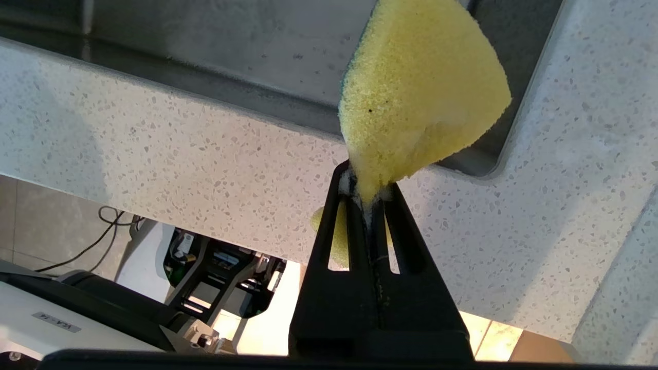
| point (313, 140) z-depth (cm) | 24.1 |
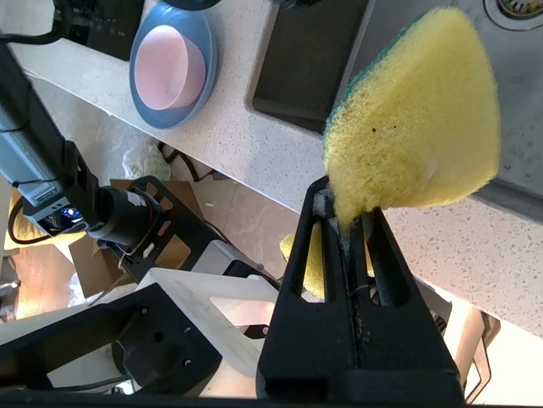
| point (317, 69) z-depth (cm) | 59.2 |
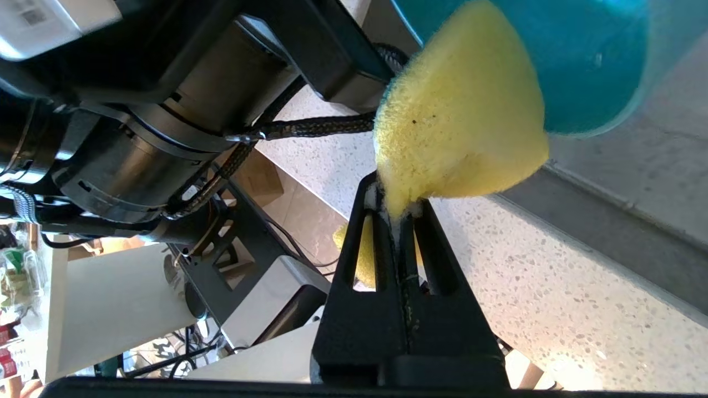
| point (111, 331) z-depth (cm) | 162.7 |
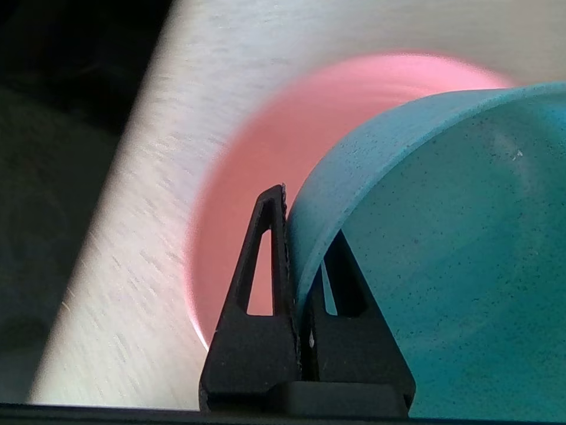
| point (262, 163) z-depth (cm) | 19.3 |
